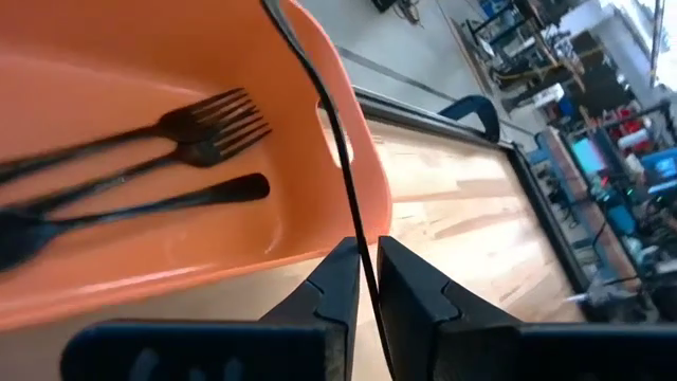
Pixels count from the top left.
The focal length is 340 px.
how far do my fingers have to go to hit the fork at 207,152, each way
Answer in cm. Digits only. Positive means right and down and forward. (-8.9, -0.9, 10.1)
Horizontal alignment with the orange bin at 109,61 requires moving which way, left or right? left
How deep is the orange bin relative to the fingertips, in the gripper's pointing direction, in cm? Digits only. 8.9
Is the thin black utensil at 29,231 left or right of the robot hand? left
